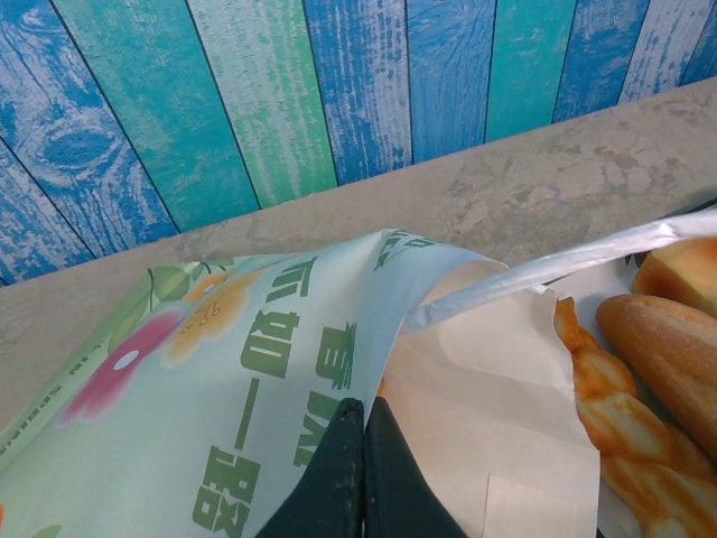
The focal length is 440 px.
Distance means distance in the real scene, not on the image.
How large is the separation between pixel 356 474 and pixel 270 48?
1.357 feet

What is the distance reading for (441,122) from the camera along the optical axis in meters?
0.50

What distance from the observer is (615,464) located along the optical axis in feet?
0.85

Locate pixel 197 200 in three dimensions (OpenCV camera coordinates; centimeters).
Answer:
(-17.8, -7.6, 47.7)

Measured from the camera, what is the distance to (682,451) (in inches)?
10.03

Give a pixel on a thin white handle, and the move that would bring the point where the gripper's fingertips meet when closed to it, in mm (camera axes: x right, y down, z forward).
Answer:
(561, 262), offset (53, -35, 21)

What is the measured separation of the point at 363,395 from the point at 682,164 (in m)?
0.51

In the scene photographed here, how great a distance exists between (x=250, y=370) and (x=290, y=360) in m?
0.02

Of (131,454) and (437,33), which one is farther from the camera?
(437,33)

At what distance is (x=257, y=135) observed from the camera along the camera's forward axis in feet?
1.47

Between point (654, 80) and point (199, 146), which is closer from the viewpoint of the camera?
point (199, 146)

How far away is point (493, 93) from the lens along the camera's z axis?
498 mm

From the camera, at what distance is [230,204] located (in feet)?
1.62

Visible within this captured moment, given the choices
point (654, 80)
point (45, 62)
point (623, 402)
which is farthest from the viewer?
point (654, 80)

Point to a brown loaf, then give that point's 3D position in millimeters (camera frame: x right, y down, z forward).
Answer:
(672, 346), at (197, 49, 273)

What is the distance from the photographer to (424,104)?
0.48 m

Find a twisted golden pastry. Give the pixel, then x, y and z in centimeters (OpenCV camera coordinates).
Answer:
[614, 425], at (15.7, 9.6, 26.8)

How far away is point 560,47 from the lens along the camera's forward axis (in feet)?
1.59

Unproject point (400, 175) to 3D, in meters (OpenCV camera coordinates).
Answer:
(0.046, -0.107, 0.500)

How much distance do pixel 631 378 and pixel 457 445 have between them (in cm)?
19.5
